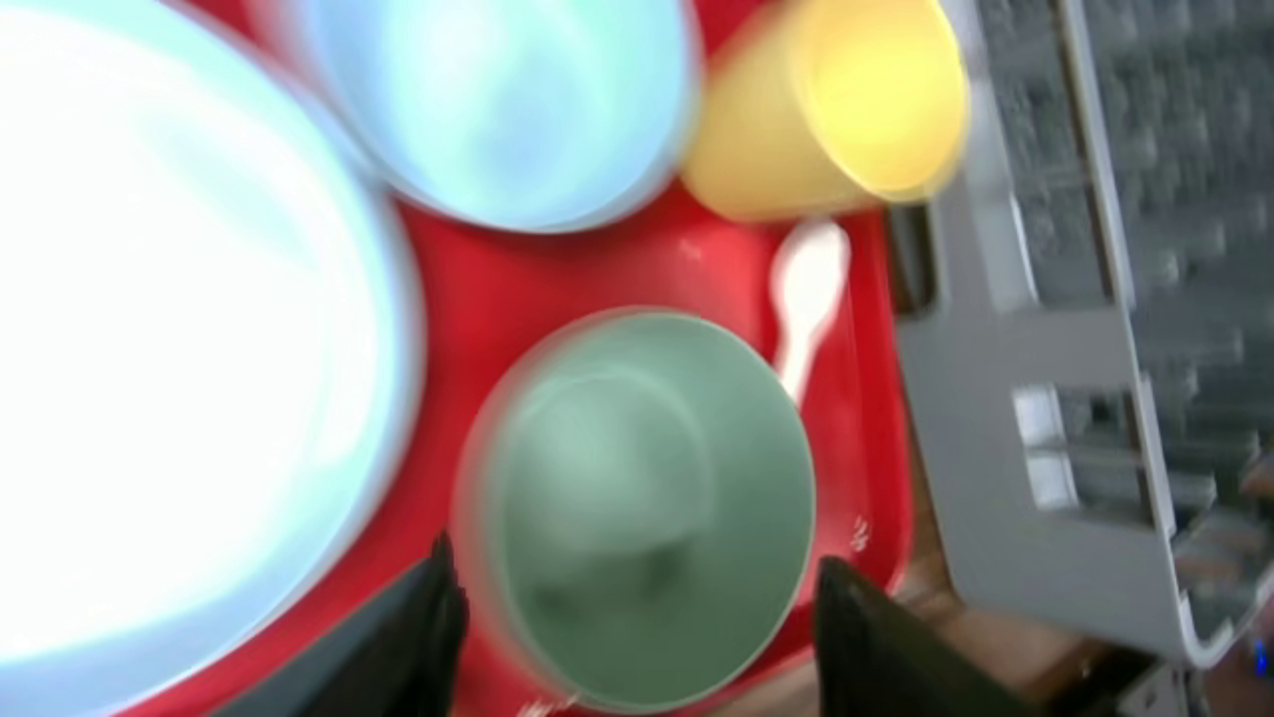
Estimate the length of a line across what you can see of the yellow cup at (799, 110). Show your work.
True size: about 8.8 cm
Edges: (701, 110), (968, 110)
Size in pixels = 968 - 701 = 267 px
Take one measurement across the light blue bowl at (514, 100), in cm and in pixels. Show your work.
True size: about 10.8 cm
Edges: (345, 116), (691, 116)
Size in pixels = 691 - 345 = 346 px
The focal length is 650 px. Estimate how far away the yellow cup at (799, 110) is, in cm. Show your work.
Distance = focal length * true size / size in pixels = 650 * 8.8 / 267 = 21.4 cm
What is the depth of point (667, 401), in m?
0.249
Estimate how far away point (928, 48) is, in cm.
21.5
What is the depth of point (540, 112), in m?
0.230
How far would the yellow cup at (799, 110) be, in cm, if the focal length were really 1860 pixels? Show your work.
Distance = focal length * true size / size in pixels = 1860 * 8.8 / 267 = 61.3 cm
